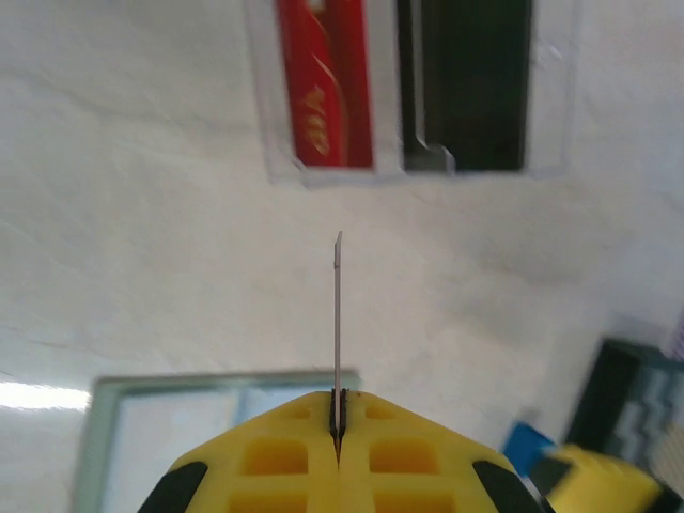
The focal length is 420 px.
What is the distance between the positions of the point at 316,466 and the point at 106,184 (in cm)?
16.7

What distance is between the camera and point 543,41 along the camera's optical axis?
29.9cm

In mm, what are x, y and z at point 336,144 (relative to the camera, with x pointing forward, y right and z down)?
(197, 0, -53)

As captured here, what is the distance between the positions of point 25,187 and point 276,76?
12.0 cm

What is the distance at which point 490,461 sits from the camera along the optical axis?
62 mm

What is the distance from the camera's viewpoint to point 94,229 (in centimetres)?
18.3

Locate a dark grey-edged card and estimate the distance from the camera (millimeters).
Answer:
(465, 84), 175 millimeters

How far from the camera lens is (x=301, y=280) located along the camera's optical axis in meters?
0.245

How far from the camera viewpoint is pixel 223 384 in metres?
0.234

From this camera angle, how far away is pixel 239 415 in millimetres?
241

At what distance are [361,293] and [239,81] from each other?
0.469ft

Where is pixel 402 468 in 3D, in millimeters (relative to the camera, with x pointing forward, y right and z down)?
(70, 11, 36)

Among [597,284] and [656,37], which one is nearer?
[656,37]

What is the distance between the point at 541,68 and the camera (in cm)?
30.5

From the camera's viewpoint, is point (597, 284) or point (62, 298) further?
point (597, 284)

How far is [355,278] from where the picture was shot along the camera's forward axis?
0.265 m

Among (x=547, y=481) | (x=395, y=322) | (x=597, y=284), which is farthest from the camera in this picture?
(x=597, y=284)

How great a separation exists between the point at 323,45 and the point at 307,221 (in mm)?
91
